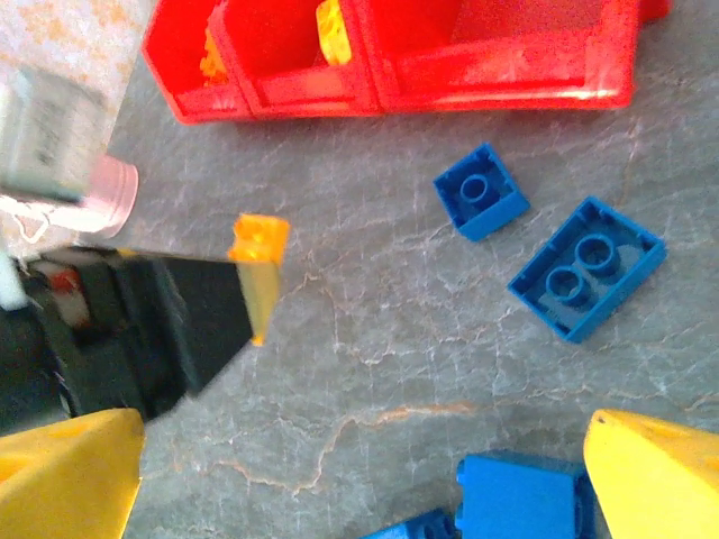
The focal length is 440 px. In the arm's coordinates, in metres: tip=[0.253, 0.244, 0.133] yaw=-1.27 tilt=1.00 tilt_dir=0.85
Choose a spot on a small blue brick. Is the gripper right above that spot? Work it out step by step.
Small blue brick: pixel (520, 496)
Where the gripper would land: (544, 426)
Gap right in the picture ≈ -0.002 m
Gap up in the picture ≈ -0.022 m
Picture right, in the arm's axes = (cos(yaw), sin(yaw)) = (cos(-1.27), sin(-1.27)) = (0.296, -0.955)
Picture up, in the arm's axes = (-sin(yaw), cos(yaw)) = (0.955, 0.296)
Move = gap right × picture right + gap up × picture up = -0.002 × (0.296, -0.955) + (-0.022) × (0.955, 0.296) = (-0.022, -0.005) m
New position = tip + move = (0.253, 0.244) + (-0.022, -0.005) = (0.231, 0.239) m
Distance to move = √((-0.022)² + (-0.005)²) = 0.023 m
Lined up (within 0.02 m)? 0.023 ≥ 0.02, so no
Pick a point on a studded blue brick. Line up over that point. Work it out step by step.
Studded blue brick: pixel (598, 258)
Where the gripper would land: (544, 426)
Gap right in the picture ≈ 0.032 m
Gap up in the picture ≈ 0.063 m
Picture right, in the arm's axes = (cos(yaw), sin(yaw)) = (cos(-1.27), sin(-1.27)) = (0.296, -0.955)
Picture up, in the arm's axes = (-sin(yaw), cos(yaw)) = (0.955, 0.296)
Move = gap right × picture right + gap up × picture up = 0.032 × (0.296, -0.955) + 0.063 × (0.955, 0.296) = (0.070, -0.012) m
New position = tip + move = (0.253, 0.244) + (0.070, -0.012) = (0.323, 0.232) m
Distance to move = √(0.070² + (-0.012)²) = 0.071 m
Lined up to begin with (within 0.02 m)? 0.071 ≥ 0.02, so no
